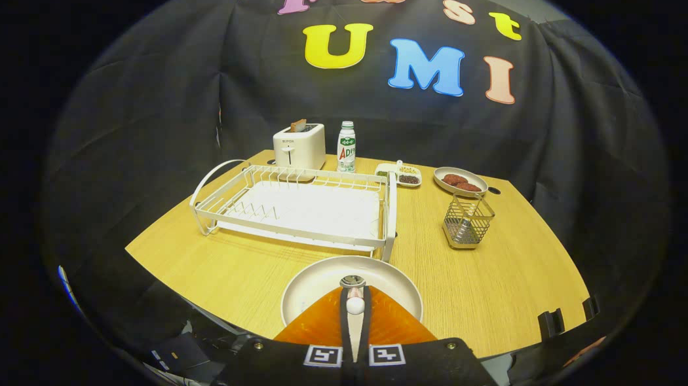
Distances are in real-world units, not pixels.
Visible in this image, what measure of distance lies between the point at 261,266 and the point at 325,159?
57.6cm

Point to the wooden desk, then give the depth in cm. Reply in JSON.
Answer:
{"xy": [491, 288], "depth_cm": 27.2}

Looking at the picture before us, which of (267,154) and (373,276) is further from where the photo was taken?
(267,154)

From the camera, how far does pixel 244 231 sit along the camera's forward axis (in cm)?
42.6

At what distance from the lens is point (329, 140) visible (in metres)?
0.955

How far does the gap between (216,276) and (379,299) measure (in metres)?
0.339

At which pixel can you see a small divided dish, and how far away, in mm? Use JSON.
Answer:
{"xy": [401, 175], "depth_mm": 693}

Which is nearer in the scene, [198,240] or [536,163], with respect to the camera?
[198,240]

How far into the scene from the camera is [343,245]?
0.393 meters

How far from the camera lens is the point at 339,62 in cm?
77.9

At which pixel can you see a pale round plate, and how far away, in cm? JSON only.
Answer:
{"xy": [321, 282], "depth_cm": 30.4}

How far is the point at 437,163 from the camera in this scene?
91.6 centimetres

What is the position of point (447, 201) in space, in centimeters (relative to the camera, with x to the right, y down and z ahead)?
(29.4, 2.4, 56.3)

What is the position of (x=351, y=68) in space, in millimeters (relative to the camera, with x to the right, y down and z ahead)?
(21, -627, 787)

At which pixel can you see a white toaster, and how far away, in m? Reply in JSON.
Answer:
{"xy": [299, 146], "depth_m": 0.585}

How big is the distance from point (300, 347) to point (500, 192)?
808mm

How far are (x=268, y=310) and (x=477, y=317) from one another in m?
0.319

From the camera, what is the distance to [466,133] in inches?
32.53

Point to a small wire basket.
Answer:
[468, 222]

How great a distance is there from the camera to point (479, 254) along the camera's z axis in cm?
35.7

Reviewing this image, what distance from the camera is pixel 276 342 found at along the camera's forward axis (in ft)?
0.207

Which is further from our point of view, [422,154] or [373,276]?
[422,154]

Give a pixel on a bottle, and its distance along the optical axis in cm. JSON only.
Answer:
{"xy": [346, 146], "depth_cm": 63.6}
